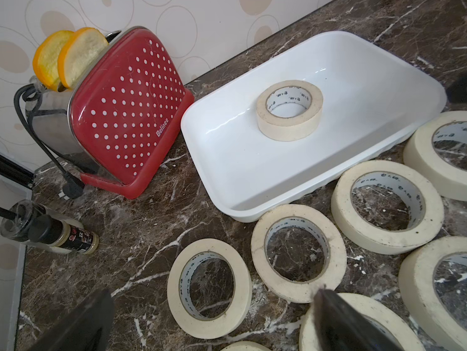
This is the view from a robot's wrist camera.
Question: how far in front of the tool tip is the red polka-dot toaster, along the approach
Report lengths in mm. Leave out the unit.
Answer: 308

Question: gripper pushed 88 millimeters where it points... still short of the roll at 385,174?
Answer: yes

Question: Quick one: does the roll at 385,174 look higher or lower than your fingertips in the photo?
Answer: higher

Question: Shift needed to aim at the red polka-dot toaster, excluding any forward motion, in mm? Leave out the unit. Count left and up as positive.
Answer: 138, 36

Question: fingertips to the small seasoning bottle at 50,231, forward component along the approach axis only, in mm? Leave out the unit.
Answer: 193

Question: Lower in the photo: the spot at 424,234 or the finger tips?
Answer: the finger tips

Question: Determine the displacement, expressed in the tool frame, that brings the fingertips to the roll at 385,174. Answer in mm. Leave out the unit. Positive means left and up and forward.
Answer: -239, -37, 201

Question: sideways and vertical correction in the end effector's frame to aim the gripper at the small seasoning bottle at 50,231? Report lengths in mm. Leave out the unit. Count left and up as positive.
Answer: 249, -125

